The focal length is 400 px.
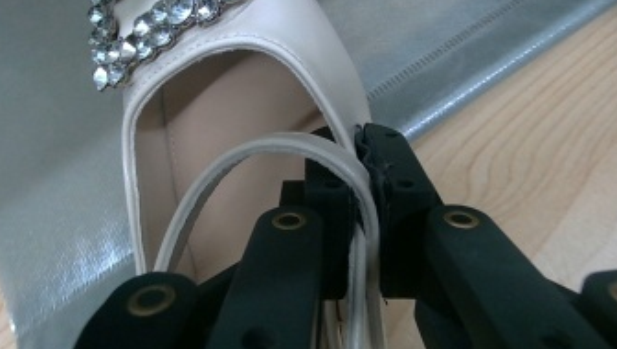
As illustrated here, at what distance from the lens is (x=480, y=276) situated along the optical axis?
0.061m

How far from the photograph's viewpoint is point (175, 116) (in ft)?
0.580

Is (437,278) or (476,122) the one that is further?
(476,122)

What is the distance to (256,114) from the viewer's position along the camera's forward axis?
0.175 metres

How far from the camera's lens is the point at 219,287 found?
2.78 inches

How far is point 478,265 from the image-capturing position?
0.064m

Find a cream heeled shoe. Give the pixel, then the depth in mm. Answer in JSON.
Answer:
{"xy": [239, 87], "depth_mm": 176}

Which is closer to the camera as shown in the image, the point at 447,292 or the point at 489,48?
the point at 447,292

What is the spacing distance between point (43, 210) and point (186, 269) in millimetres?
82

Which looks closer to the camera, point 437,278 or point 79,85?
point 437,278

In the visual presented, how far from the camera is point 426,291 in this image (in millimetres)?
81

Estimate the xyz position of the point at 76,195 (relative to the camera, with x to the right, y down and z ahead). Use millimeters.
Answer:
(-107, 10, 189)

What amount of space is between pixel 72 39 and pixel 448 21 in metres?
0.193

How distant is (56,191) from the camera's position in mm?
191

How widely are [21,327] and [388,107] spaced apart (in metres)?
0.184

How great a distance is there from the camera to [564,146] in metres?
0.154

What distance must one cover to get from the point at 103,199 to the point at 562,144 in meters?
0.199

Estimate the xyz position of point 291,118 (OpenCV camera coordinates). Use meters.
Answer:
(-0.007, -0.024, 0.173)
